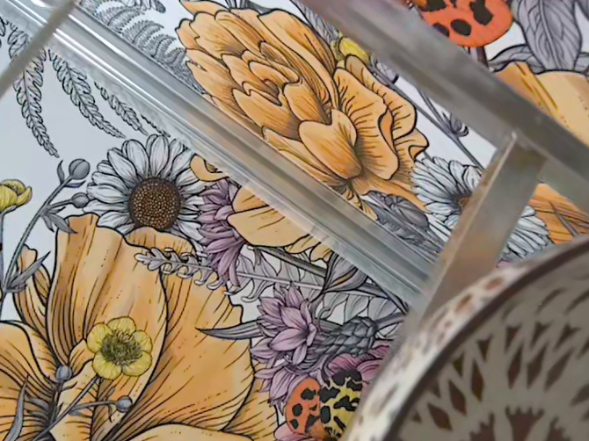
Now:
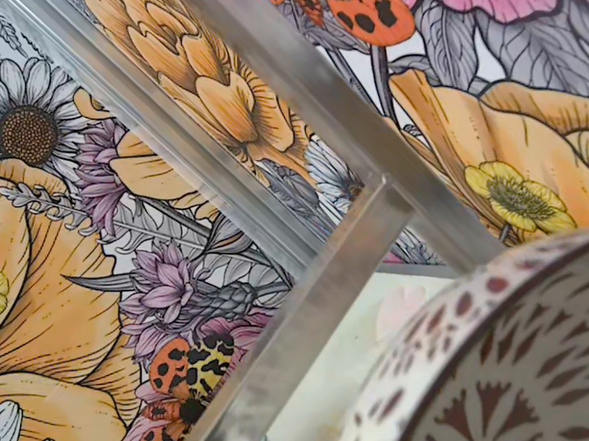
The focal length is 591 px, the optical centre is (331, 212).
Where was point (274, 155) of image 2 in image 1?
[380, 184]
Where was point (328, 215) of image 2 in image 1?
[438, 236]
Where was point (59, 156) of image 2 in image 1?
[183, 219]
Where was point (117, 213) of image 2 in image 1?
[239, 265]
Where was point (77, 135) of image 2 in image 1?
[197, 198]
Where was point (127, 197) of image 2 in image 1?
[247, 248]
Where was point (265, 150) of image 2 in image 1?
[371, 182]
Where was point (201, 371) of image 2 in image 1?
[333, 408]
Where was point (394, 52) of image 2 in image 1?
[493, 49]
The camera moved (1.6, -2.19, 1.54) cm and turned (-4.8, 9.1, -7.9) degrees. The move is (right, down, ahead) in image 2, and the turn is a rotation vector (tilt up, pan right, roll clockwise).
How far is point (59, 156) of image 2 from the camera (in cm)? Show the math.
Match in image 1: (183, 219)
Lens distortion: small
Corrected for the turn = (183, 219) rotated by (4.8, -9.1, 7.9) degrees = (82, 140)
Shift in x = 82 - 59 = 23 px
Pixels from centre = 82 - 331 = -249 px
Depth = (focal length * move right - pixels from centre * move ahead) / shift = (591 * 1.6 - (-249) * 1.54) / 23 = (945.6 - (-383.46)) / 23 = 1329.06 / 23 = 57.8 cm
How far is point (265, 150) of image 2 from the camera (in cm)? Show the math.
Match in image 1: (371, 182)
Lens distortion: small
Corrected for the turn = (371, 182) rotated by (4.8, -9.1, 7.9) degrees = (284, 131)
Shift in x = 284 - 265 = 19 px
Pixels from centre = 284 - 331 = -47 px
Depth = (focal length * move right - pixels from centre * move ahead) / shift = (591 * 1.6 - (-47) * 1.54) / 19 = (945.6 - (-72.38)) / 19 = 1017.98 / 19 = 53.6 cm
